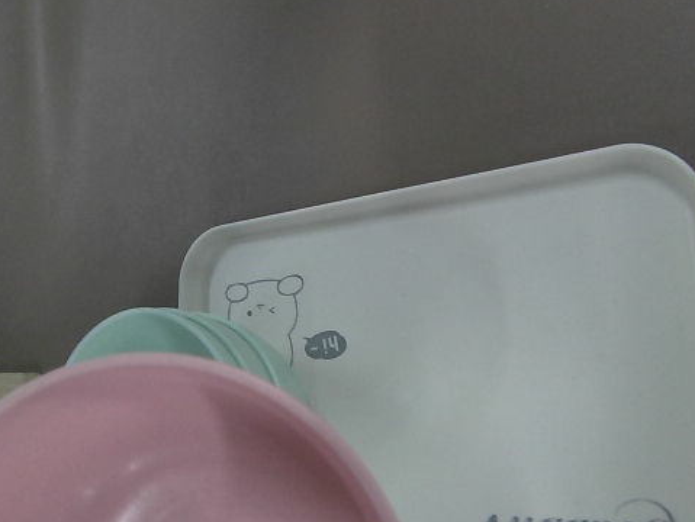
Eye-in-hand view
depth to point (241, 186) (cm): 44
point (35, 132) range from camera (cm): 57
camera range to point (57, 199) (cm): 54
